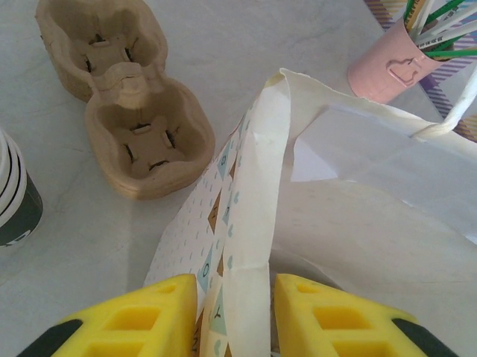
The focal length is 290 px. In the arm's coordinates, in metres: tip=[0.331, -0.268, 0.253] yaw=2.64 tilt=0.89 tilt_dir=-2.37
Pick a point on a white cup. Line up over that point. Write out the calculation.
White cup: at (13, 197)
Spot straight below the gripper: (236, 289)
Offset right in the image: about -0.108 m
Offset up in the image: about 0.057 m
Image right, in the arm's axes = (cos(yaw), sin(yaw)) = (cos(2.64), sin(2.64)) = (-0.877, 0.481)
Image up, in the arm's axes = (-sin(yaw), cos(yaw)) = (-0.481, -0.877)
Move = offset right * image right + offset up * image up = -0.108 * (-0.877, 0.481) + 0.057 * (-0.481, -0.877) = (0.067, -0.102) m
Target = tip + move = (0.331, -0.268) + (0.067, -0.102) = (0.398, -0.370) m
Distance to move = sqrt(0.067^2 + (-0.102)^2) = 0.122 m
Lined up already (within 0.02 m)? 0.122 >= 0.02, so no
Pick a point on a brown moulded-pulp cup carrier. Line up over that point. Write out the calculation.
Brown moulded-pulp cup carrier: at (127, 112)
Spot straight below the gripper: (236, 289)
Offset right in the image: about -0.051 m
Offset up in the image: about 0.164 m
Image right, in the arm's axes = (cos(yaw), sin(yaw)) = (cos(2.64), sin(2.64)) = (-0.877, 0.481)
Image up, in the arm's axes = (-sin(yaw), cos(yaw)) = (-0.481, -0.877)
Move = offset right * image right + offset up * image up = -0.051 * (-0.877, 0.481) + 0.164 * (-0.481, -0.877) = (-0.034, -0.168) m
Target = tip + move = (0.331, -0.268) + (-0.034, -0.168) = (0.297, -0.436) m
Distance to move = sqrt((-0.034)^2 + (-0.168)^2) = 0.171 m
Lined up already (within 0.02 m)? 0.171 >= 0.02, so no
